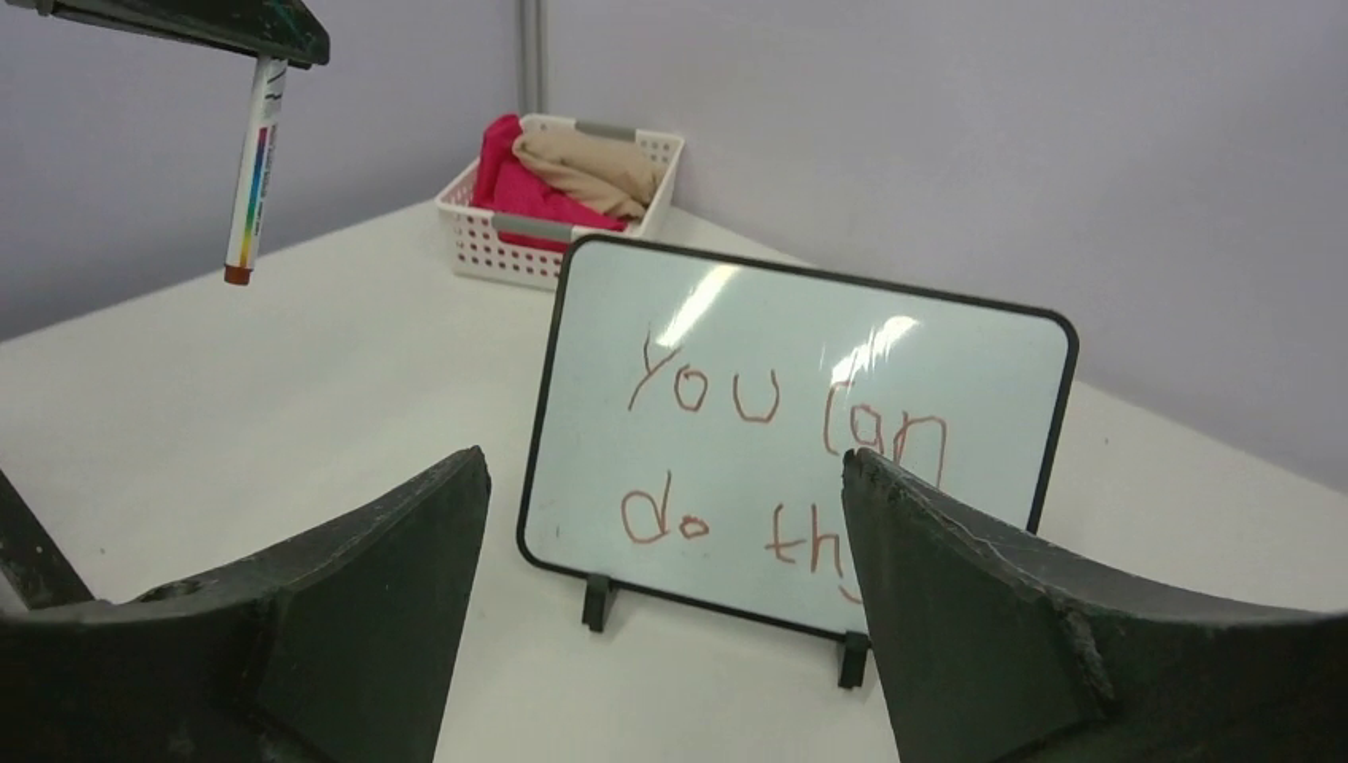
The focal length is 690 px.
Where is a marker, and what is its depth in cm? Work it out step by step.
Location: (269, 75)
Endpoints: (237, 283), (272, 60)
Span in pixels = √((272 − 237)² + (283 − 60)²) = 226 px
True span ≈ 8.6 cm
Distance from the camera = focal length × true span ÷ span in pixels = 690 × 8.6 ÷ 226 = 26.3 cm
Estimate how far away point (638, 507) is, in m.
0.416
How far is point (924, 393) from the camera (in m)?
0.387
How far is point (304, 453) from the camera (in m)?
0.511
